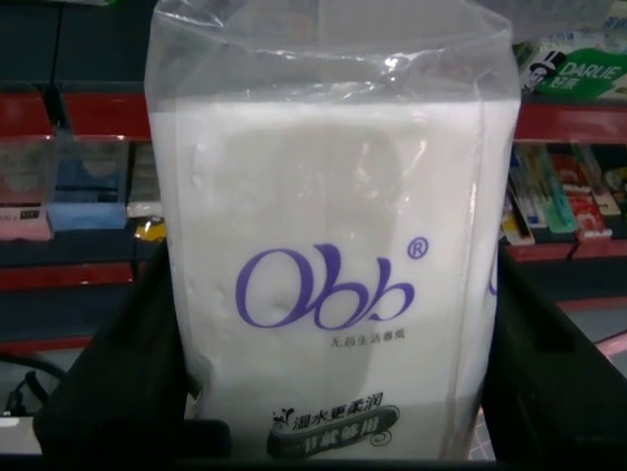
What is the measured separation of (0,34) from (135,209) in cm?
38.3

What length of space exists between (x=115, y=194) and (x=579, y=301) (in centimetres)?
121.1

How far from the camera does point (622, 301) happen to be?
4.158ft

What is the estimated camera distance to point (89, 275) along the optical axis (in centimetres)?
68.6

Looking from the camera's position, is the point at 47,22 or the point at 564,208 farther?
the point at 564,208

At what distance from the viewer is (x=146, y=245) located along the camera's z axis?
0.702m

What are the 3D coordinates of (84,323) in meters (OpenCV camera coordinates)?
(-0.537, 0.207, 0.959)

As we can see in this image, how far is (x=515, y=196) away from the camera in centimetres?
88.3

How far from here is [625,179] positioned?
957 millimetres

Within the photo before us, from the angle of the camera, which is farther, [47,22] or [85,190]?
[85,190]

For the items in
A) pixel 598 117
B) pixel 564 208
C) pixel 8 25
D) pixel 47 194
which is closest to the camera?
pixel 8 25

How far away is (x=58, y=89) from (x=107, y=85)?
0.038 meters

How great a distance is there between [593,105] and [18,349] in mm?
1167

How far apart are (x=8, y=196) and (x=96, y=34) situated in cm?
44.4

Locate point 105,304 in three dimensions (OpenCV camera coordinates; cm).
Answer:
(-49.3, 16.3, 97.1)

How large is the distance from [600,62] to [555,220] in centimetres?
54.1

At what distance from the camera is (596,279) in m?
1.232

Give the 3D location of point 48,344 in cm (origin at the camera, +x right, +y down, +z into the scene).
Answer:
(-62.4, 25.7, 95.9)

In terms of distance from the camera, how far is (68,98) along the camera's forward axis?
1.045 feet

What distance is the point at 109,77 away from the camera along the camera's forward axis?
0.323 m

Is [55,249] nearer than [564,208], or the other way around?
[55,249]

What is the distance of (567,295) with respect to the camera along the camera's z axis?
1210 millimetres

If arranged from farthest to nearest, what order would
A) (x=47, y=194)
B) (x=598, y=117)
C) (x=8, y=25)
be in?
(x=47, y=194), (x=598, y=117), (x=8, y=25)
